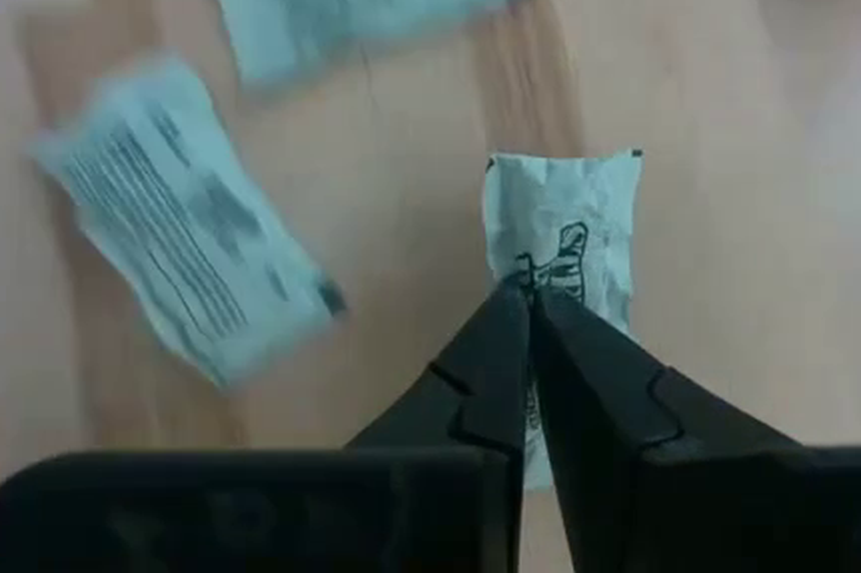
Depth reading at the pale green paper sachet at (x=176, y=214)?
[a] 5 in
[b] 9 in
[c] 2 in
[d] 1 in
a
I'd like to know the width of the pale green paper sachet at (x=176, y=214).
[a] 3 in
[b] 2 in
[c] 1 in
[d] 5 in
c
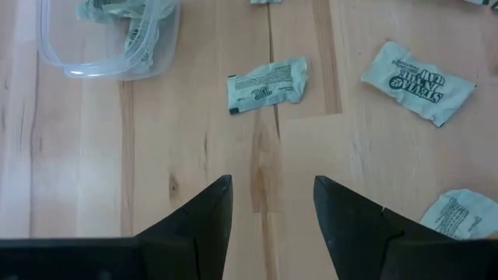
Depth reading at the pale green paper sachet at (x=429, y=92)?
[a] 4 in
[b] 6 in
b
